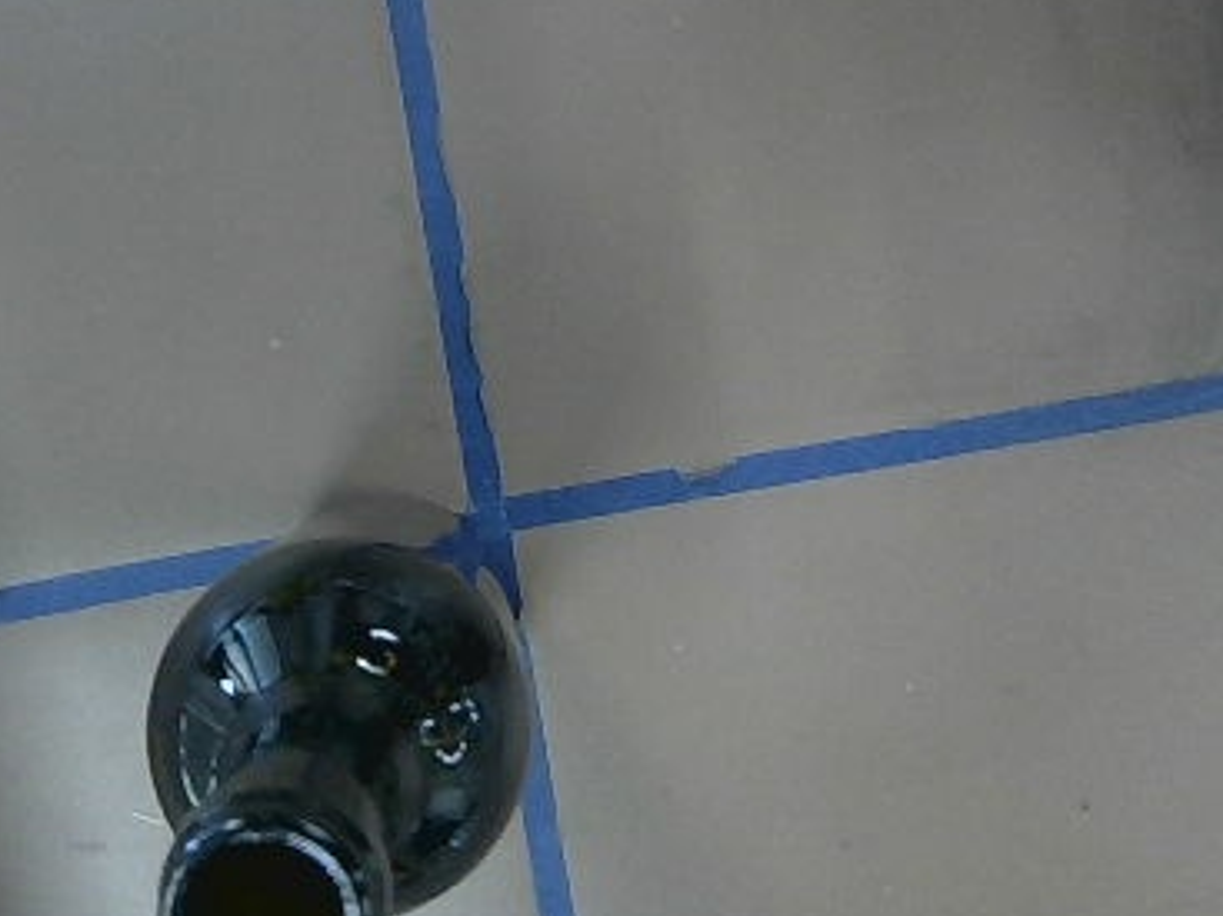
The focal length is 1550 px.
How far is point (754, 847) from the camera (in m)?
0.444
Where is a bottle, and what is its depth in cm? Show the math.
Pixel: (338, 694)
Edges: (154, 779), (521, 779)
Apparent span = 521 - 154 = 367 px
Actual span ≈ 6.7 cm
Distance = focal length × actual span / apparent span = 1550 × 6.7 / 367 = 28.3 cm
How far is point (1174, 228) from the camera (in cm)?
43.1
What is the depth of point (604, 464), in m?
0.438
